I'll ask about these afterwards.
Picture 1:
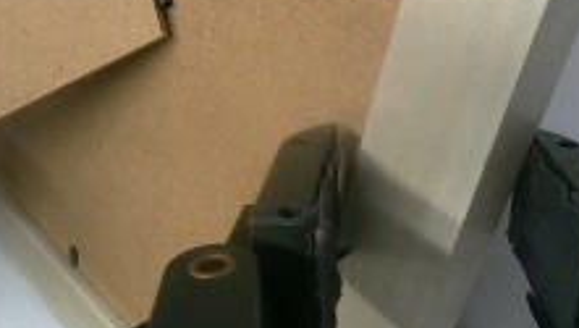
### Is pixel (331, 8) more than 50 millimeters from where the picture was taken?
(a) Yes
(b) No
(a)

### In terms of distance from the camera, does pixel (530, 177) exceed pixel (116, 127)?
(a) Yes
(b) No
(b)

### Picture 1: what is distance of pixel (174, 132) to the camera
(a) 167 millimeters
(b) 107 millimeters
(a)

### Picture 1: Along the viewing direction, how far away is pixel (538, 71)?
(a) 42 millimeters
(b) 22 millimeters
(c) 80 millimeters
(c)

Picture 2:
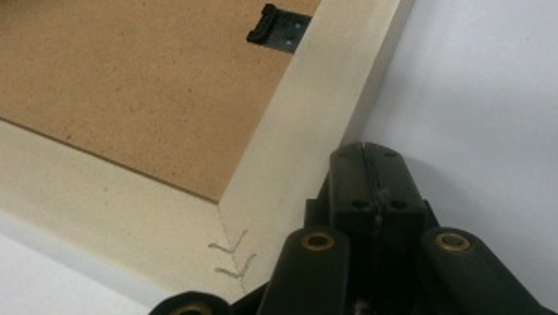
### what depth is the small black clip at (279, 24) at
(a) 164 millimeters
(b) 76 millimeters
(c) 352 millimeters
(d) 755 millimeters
(a)

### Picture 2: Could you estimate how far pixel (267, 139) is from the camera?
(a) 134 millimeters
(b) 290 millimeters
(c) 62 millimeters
(a)

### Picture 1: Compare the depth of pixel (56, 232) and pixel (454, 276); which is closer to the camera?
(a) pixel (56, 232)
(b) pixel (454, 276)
(b)

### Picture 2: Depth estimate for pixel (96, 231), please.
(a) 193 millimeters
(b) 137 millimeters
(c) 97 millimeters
(b)

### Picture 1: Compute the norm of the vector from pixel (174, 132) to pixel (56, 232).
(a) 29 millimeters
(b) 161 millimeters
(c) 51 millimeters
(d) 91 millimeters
(d)

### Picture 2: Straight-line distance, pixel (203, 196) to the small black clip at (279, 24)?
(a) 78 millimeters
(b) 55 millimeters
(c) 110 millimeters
(a)

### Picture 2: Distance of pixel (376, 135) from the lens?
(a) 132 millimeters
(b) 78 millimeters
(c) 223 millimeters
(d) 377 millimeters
(a)

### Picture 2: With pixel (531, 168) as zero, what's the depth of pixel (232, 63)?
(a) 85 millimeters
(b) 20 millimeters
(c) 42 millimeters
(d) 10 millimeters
(c)

